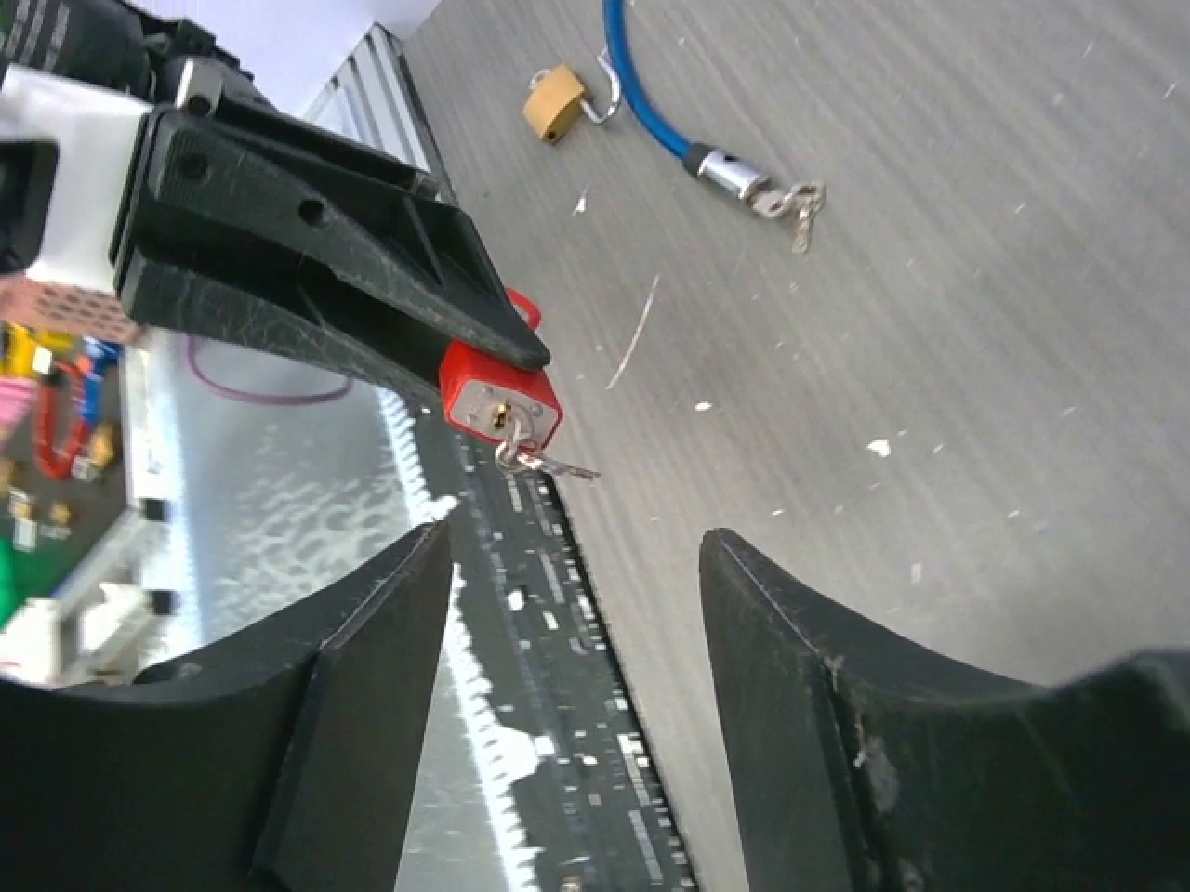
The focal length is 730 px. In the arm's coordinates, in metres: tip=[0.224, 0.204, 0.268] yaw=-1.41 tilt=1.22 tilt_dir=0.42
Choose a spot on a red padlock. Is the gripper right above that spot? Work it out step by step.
Red padlock: pixel (497, 400)
Where the gripper would land: (889, 601)
Error right in the image ≈ -0.047 m
Error up in the image ≈ 0.047 m
Image right, in the arm's axes = (cos(yaw), sin(yaw)) = (cos(-1.41), sin(-1.41)) = (0.160, -0.987)
Image up, in the arm's axes = (-sin(yaw), cos(yaw)) = (0.987, 0.160)
Move = error right · image right + error up · image up = -0.047 · (0.160, -0.987) + 0.047 · (0.987, 0.160) = (0.039, 0.054) m
Target = tip + move = (0.224, 0.204) + (0.039, 0.054) = (0.263, 0.258) m
Distance to move = √(0.039² + 0.054²) = 0.067 m
Lined up (within 0.02 m)? 0.067 ≥ 0.02, so no
